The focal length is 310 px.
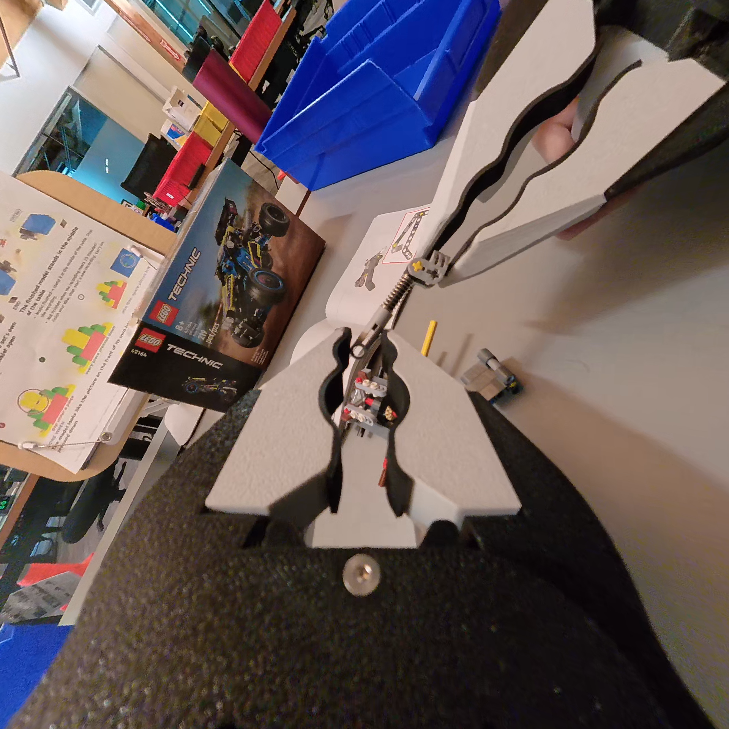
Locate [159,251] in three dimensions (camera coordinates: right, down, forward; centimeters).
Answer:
(-26.9, -14.7, 40.0)

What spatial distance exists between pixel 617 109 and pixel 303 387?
14.2cm

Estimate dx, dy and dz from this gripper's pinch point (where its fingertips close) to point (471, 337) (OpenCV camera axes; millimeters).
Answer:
(74, -5, 61)

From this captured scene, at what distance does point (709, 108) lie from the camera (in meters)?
0.10

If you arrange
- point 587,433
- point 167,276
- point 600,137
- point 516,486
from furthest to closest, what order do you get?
point 167,276 > point 587,433 > point 600,137 > point 516,486

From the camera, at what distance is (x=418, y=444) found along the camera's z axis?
0.256 feet

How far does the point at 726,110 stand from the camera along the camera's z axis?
0.10 m

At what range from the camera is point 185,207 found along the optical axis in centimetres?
148.9

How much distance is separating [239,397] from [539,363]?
331mm

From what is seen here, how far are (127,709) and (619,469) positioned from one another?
17.6 centimetres

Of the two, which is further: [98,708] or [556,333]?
[556,333]

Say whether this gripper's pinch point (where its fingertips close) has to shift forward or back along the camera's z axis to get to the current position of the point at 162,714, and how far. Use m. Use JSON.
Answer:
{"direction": "back", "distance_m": 0.115}

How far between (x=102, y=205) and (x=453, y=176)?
462mm

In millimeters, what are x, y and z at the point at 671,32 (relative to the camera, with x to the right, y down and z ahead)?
(104, -113, 104)

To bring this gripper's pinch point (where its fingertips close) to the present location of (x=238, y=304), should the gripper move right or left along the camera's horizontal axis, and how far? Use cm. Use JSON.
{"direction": "left", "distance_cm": 14.5}

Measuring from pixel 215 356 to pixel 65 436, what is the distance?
216 mm

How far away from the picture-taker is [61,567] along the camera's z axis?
92.67 inches

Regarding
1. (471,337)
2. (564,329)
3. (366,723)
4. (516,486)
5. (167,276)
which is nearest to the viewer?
(366,723)

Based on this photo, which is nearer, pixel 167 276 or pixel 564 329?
pixel 564 329

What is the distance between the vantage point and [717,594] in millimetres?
109

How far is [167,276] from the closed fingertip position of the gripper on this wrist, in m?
0.26

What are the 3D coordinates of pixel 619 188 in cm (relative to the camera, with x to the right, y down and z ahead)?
(8.9, -6.1, 10.7)

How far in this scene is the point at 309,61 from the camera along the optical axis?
18.82 inches

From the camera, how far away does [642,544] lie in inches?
4.93

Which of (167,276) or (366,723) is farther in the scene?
(167,276)

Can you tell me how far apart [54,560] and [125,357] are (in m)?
4.01

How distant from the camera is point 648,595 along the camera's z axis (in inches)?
4.69
